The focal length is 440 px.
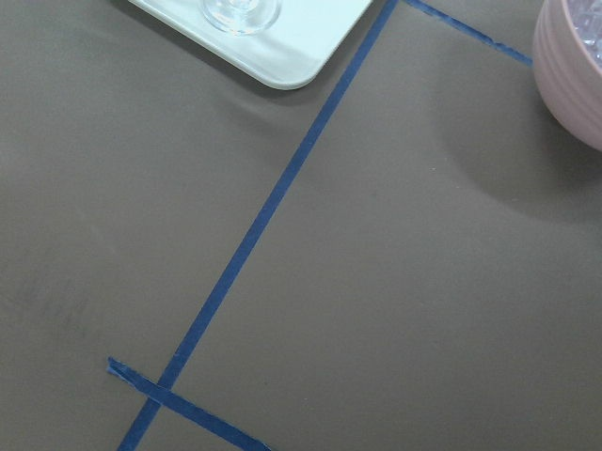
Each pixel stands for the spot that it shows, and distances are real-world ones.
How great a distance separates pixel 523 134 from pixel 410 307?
0.190m

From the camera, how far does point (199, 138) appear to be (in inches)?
13.59

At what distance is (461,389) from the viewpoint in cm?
31.1

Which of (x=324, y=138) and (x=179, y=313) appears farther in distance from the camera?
(x=324, y=138)

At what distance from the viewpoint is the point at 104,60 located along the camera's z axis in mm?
356

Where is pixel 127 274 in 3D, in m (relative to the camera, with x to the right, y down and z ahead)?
(-0.122, 0.033, 0.307)

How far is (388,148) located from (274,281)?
146mm

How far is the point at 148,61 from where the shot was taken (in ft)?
1.181

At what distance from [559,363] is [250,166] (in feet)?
0.906

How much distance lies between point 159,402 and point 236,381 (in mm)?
51

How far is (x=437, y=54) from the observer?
1.305ft

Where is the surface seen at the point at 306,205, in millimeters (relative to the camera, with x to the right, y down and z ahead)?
(4, -18, 339)

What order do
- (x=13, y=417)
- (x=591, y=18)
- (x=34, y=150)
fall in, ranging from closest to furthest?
1. (x=13, y=417)
2. (x=34, y=150)
3. (x=591, y=18)

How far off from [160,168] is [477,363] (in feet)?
0.906

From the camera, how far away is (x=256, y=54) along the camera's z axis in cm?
37.1

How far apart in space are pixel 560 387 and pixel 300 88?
0.307 meters

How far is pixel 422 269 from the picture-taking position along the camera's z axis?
334 millimetres

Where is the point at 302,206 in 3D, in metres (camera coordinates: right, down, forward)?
(0.001, -0.017, 0.338)

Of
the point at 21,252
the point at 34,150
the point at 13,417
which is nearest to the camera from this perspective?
the point at 13,417

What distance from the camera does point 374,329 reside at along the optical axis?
1.039 feet

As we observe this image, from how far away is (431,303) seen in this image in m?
0.327

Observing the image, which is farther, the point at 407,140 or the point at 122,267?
the point at 407,140

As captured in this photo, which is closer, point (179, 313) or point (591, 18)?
point (179, 313)
